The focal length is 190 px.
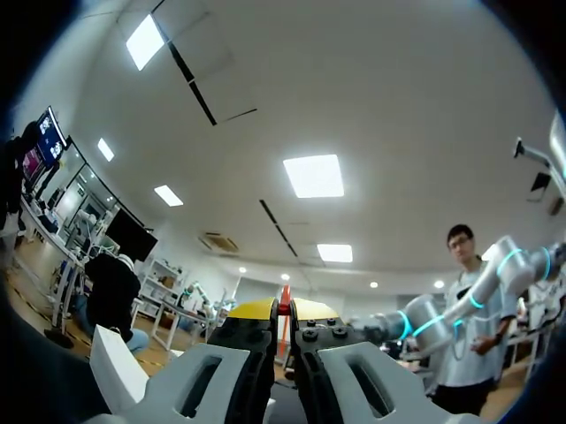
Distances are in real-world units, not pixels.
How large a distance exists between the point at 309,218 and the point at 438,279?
3.882 m

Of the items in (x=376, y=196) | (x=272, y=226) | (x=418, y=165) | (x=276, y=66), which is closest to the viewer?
(x=276, y=66)

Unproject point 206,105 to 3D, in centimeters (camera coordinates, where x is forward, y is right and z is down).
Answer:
(158.4, -84.9, -119.1)

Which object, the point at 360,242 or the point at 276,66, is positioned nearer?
the point at 276,66

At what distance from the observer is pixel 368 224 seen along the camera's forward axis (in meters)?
2.554

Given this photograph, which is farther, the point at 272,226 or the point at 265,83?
the point at 272,226

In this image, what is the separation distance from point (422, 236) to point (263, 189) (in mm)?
2588

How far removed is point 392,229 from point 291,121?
6.816ft

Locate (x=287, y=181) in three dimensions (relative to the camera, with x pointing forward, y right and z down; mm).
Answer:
(2274, 11, -451)

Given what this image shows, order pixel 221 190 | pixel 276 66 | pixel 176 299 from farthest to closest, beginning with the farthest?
pixel 176 299 > pixel 221 190 > pixel 276 66

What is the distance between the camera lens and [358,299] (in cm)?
473.8

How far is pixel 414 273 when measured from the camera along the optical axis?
332.9 cm

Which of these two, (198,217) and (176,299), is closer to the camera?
(198,217)

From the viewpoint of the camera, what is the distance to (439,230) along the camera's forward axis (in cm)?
221.0

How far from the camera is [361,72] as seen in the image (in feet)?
3.447

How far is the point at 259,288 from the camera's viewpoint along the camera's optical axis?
590.3 cm

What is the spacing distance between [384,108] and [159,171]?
3.427 meters

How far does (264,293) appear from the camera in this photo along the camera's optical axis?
226.09 inches

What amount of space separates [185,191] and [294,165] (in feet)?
6.996

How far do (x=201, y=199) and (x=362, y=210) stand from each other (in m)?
2.626

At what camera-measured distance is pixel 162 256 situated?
13.137 feet

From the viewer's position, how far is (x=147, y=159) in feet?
8.165

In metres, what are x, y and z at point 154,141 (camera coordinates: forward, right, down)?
(2.130, -2.000, -1.155)
